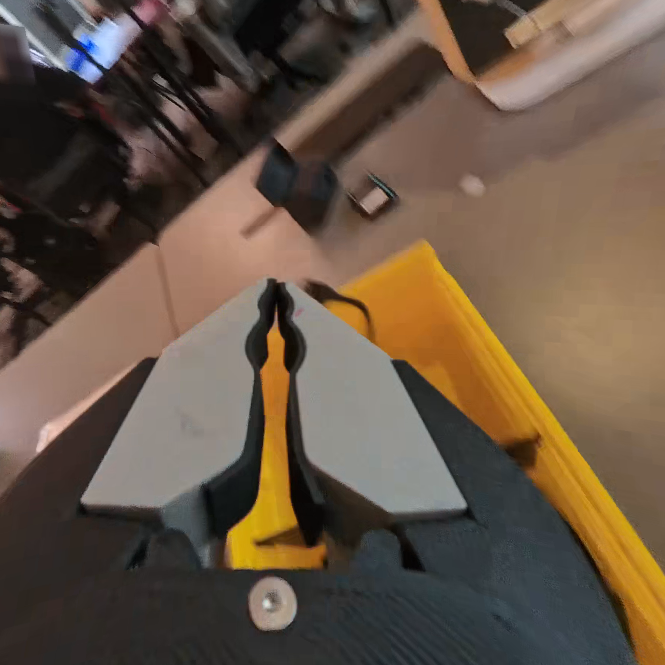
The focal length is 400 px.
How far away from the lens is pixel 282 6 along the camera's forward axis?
1.649 metres

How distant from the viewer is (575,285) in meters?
0.360

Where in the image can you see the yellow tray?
(488, 403)

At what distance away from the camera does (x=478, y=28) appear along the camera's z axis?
36.4 centimetres

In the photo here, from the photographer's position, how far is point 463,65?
37.7 centimetres

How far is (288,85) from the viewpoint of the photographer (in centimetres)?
218.3

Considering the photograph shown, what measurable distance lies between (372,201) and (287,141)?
0.260 meters

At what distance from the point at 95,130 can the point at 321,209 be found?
76.28 inches

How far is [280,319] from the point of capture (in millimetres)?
124

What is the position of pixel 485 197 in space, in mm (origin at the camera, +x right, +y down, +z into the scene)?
(150, -141, 435)

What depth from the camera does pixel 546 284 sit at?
0.370m

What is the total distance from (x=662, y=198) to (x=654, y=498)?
23.3cm

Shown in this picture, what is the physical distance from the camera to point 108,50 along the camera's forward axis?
180.6cm

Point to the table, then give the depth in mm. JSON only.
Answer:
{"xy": [577, 309], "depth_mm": 352}

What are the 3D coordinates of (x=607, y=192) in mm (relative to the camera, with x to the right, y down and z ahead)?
(230, -123, 383)

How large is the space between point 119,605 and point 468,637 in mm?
42
